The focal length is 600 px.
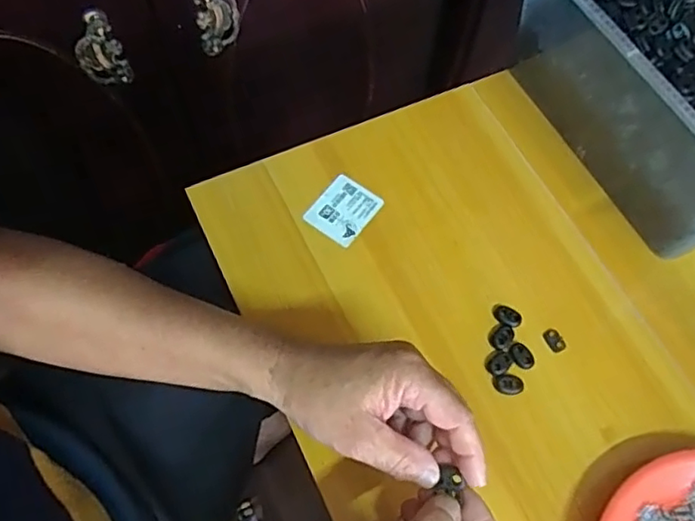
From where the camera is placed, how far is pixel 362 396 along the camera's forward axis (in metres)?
0.346

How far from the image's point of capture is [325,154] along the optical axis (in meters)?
0.550

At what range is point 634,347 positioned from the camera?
49.5cm

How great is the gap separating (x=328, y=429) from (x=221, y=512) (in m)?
0.222

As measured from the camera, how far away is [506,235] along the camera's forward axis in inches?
20.78

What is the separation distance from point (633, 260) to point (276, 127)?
438 millimetres

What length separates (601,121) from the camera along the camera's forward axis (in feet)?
1.708

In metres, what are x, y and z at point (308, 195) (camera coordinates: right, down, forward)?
(-0.035, -0.059, 0.538)

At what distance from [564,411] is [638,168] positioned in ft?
0.700

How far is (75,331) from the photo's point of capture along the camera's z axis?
372 mm

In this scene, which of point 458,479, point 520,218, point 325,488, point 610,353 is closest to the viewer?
point 458,479

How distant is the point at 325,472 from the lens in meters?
0.435

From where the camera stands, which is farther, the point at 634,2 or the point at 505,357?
the point at 634,2

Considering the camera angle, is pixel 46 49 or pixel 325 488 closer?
pixel 325 488

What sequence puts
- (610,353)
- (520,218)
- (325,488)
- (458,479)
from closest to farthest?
(458,479), (325,488), (610,353), (520,218)

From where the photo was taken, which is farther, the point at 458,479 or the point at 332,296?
the point at 332,296

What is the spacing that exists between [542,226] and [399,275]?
14.2 centimetres

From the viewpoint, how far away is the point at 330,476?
17.07 inches

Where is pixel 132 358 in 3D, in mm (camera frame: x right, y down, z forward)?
(-138, 63, 383)

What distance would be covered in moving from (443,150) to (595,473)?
30.0 centimetres

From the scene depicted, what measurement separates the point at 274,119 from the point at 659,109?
1.417 feet

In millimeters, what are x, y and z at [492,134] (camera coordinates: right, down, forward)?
(138, -120, 568)

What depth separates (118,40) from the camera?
55.7 centimetres
